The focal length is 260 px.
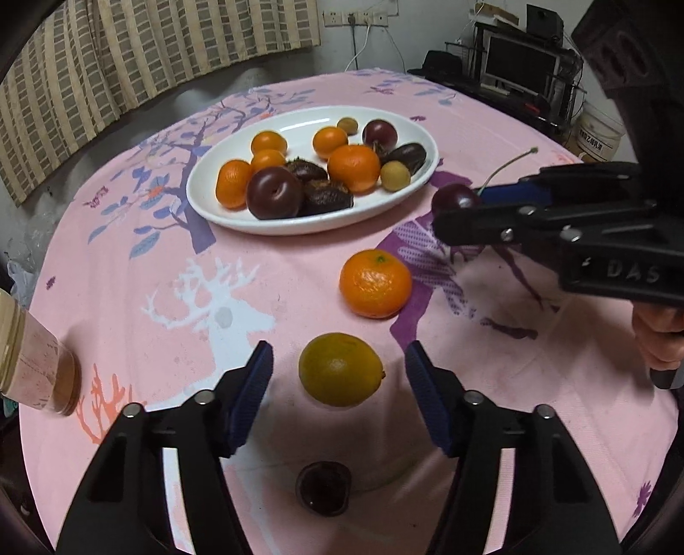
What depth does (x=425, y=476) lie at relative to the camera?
0.334 feet

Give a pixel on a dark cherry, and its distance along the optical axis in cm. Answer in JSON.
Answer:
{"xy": [455, 199], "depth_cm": 11.6}

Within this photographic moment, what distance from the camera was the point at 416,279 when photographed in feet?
0.574

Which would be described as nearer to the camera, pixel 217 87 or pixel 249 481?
pixel 249 481

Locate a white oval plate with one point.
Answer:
[370, 202]

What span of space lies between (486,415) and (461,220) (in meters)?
0.082

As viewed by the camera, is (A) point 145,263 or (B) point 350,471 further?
(A) point 145,263

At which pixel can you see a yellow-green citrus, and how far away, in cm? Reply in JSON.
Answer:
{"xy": [340, 369], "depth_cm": 11.2}

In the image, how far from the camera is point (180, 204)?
0.251 m

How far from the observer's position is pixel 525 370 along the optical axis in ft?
0.415

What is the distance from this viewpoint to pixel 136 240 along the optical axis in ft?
0.739

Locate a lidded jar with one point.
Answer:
(34, 363)

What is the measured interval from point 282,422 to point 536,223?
0.491 ft

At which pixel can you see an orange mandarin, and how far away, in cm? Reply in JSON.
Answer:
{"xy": [375, 282], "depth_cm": 14.3}

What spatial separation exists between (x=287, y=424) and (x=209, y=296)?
0.107 metres

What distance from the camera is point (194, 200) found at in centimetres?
19.6

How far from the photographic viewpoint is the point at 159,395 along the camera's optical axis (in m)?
0.132

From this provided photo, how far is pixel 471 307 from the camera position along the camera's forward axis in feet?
0.521

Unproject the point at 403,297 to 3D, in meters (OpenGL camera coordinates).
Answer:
(0.038, -0.009, -0.149)

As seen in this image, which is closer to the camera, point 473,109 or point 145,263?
point 145,263

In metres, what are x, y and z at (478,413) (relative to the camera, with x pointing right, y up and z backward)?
(0.043, -0.041, -0.065)

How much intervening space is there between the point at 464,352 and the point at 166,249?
26.0cm
